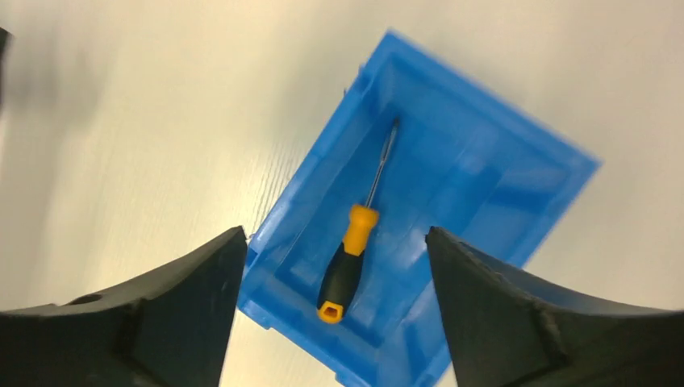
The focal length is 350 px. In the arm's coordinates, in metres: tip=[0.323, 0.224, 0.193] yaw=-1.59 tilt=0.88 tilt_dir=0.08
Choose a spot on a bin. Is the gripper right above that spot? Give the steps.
Bin: pixel (484, 169)
Spot straight below the gripper: (359, 211)
Error right in the picture: about 0.108 m
Error up in the picture: about 0.037 m
Picture right, in the arm's axes = (cos(yaw), sin(yaw)) = (cos(-1.59), sin(-1.59)) = (-0.019, -1.000)
Picture up, in the arm's axes = (-sin(yaw), cos(yaw)) = (1.000, -0.019)
Move = error right * picture right + error up * picture up = 0.108 * (-0.019, -1.000) + 0.037 * (1.000, -0.019) = (0.035, -0.109) m
Goal = tip + move = (0.323, 0.224) + (0.035, -0.109) = (0.358, 0.115) m
Distance to move = sqrt(0.035^2 + (-0.109)^2) = 0.114 m
Lined up (within 0.02 m)? 0.114 >= 0.02, so no
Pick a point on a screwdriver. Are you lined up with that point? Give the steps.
Screwdriver: pixel (347, 261)
Spot straight below the gripper: (359, 211)
Error right in the picture: about -0.010 m
Error up in the picture: about -0.045 m
Picture right, in the arm's axes = (cos(yaw), sin(yaw)) = (cos(-1.59), sin(-1.59)) = (-0.019, -1.000)
Picture up, in the arm's axes = (-sin(yaw), cos(yaw)) = (1.000, -0.019)
Move = error right * picture right + error up * picture up = -0.010 * (-0.019, -1.000) + (-0.045) * (1.000, -0.019) = (-0.045, 0.011) m
Goal = tip + move = (0.323, 0.224) + (-0.045, 0.011) = (0.278, 0.235) m
Distance to move = sqrt((-0.045)^2 + 0.011^2) = 0.046 m
Lined up (within 0.02 m)? 0.046 >= 0.02, so no
